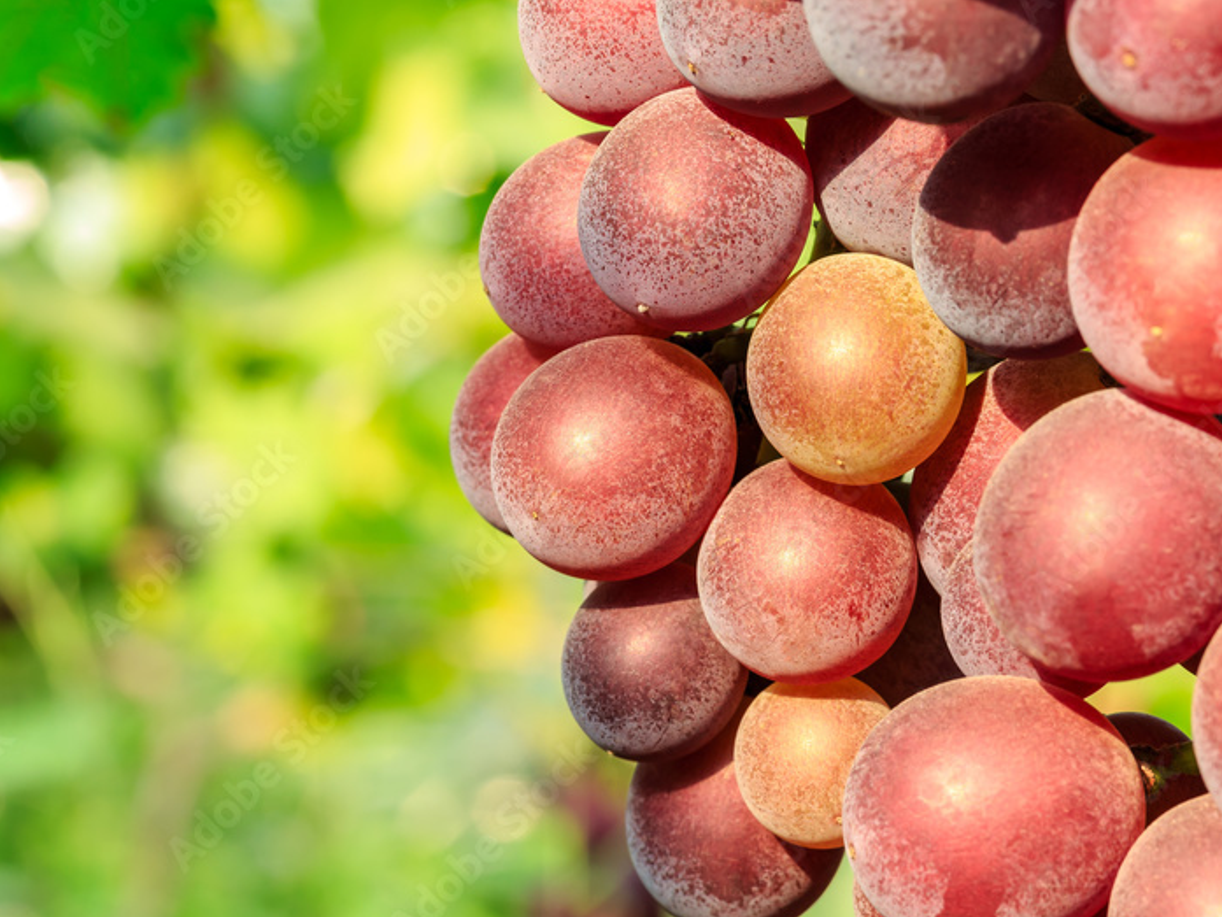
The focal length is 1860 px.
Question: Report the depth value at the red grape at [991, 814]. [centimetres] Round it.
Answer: about 15 centimetres

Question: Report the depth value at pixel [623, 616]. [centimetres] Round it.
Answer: about 17 centimetres

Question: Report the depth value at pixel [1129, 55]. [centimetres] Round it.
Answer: about 14 centimetres

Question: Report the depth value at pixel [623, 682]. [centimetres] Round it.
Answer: about 17 centimetres

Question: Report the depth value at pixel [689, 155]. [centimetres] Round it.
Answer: about 16 centimetres

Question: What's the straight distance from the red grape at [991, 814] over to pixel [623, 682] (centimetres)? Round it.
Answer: about 3 centimetres

